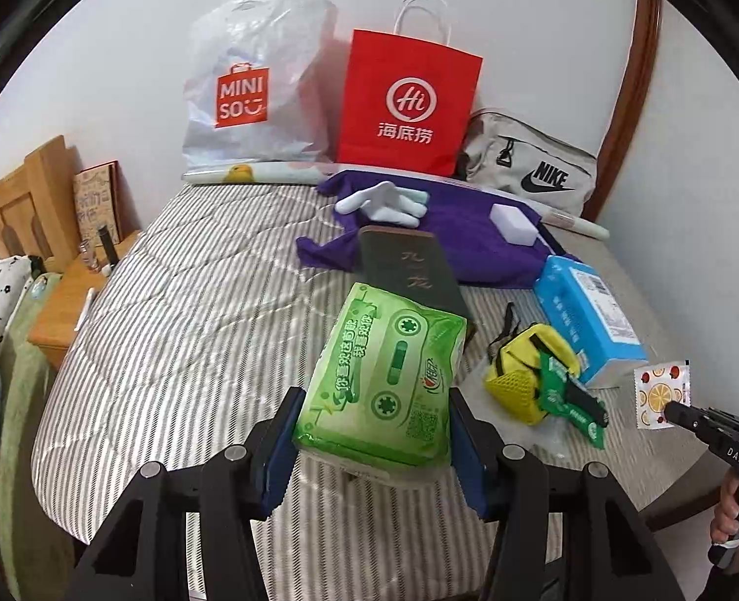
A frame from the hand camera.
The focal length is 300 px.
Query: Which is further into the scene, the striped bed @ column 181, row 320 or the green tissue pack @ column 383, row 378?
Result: the striped bed
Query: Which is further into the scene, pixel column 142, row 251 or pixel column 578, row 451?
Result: pixel column 142, row 251
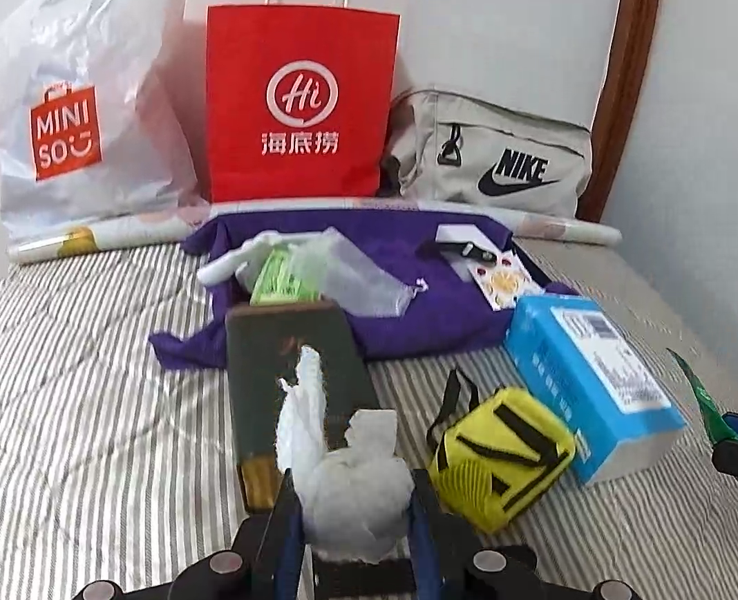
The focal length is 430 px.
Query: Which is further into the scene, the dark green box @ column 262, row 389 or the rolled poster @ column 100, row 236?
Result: the rolled poster
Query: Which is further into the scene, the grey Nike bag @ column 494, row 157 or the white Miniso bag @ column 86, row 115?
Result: the grey Nike bag
